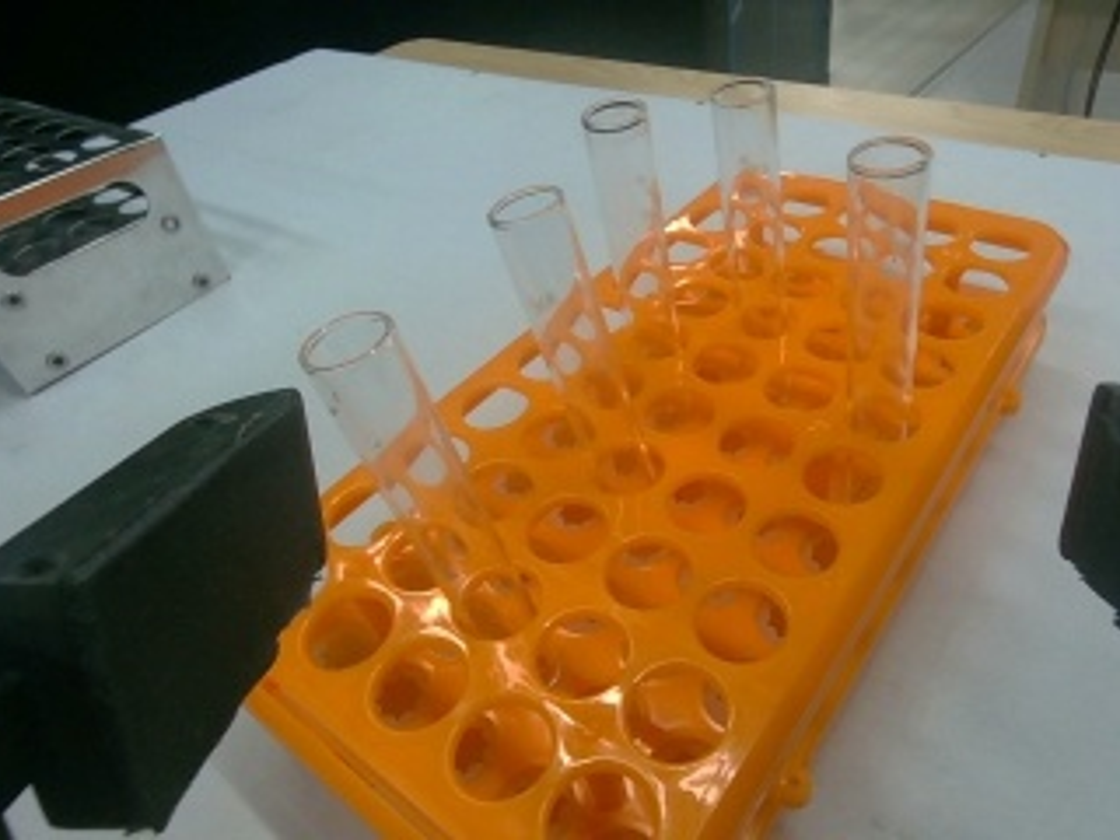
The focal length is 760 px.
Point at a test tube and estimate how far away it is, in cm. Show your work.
Position in the image: (887, 159)
Edge pixels: (852, 288), (918, 288)
Apparent size = 918 − 852 = 66 px
Real size ≈ 1.3 cm
Depth = focal length × real size ÷ apparent size = 760 × 1.3 ÷ 66 = 15.0 cm
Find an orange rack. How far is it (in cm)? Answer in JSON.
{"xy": [624, 726], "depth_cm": 13.5}
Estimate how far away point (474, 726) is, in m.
0.14
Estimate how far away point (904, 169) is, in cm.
13.8
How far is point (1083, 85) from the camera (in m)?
1.34
